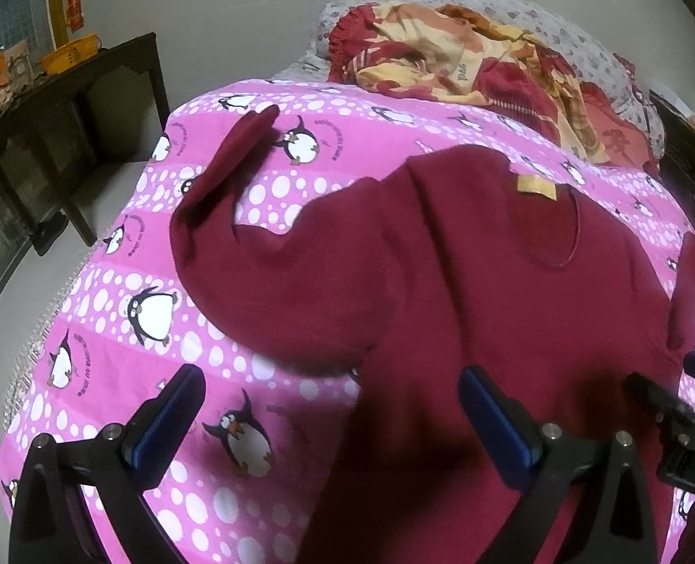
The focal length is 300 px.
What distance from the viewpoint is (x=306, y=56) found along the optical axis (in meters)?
0.754

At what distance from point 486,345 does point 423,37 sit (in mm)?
635

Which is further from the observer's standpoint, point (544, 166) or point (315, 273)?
point (544, 166)

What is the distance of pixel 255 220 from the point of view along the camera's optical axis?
0.874ft

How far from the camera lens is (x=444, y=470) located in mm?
151

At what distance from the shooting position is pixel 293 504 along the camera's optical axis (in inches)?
5.77

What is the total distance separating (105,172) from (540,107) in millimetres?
2297

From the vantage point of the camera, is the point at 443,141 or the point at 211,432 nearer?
the point at 211,432

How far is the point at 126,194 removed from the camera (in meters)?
1.271

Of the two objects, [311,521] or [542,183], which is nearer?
[311,521]

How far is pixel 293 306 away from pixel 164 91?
175.0cm

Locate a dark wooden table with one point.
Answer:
(68, 95)

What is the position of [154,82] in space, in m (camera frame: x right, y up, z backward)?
(-1.021, 1.079, -1.081)

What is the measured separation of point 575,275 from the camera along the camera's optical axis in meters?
0.227

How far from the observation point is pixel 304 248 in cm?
19.3

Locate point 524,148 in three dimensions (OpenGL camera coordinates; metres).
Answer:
(0.254, 0.188, -0.339)

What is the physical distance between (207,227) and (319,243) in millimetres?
105

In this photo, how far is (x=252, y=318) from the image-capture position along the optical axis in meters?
0.166
